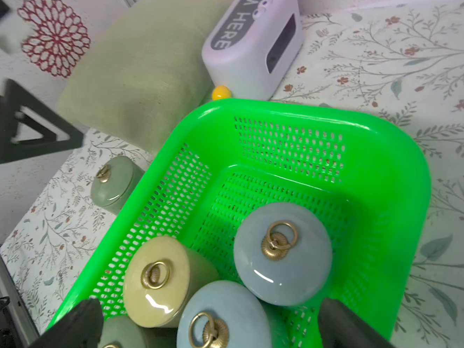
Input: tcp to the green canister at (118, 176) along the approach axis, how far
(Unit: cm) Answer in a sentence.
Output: Counting only the direction the gripper points, the green canister at (118, 176) is ahead of the jaw tips by 24.8 cm.
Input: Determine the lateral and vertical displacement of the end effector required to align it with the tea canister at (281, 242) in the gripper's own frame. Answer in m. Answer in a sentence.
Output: In the end effector's frame, pointing the fingers straight at the tea canister at (281, 242) calls for a shift of 0.056 m right and 0.038 m down.
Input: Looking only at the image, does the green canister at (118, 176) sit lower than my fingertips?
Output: No.
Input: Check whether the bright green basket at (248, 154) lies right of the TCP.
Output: yes
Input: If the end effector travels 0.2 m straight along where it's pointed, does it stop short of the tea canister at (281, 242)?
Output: no
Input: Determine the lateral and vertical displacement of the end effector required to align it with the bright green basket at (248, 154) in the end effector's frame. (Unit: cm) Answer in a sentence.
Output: Aligning the claw with the bright green basket at (248, 154) in the end effector's frame takes 5.4 cm right and 3.3 cm down.
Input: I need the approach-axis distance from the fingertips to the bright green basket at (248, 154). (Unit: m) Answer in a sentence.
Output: For the fingertips to be even with the bright green basket at (248, 154), the arm must advance 0.258 m.
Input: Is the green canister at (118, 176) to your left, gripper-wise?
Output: yes
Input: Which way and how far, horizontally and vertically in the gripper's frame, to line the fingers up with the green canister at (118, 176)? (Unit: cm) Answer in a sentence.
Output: To center the green canister at (118, 176) on the tool axis, the gripper moves 13.8 cm left and 6.2 cm down.
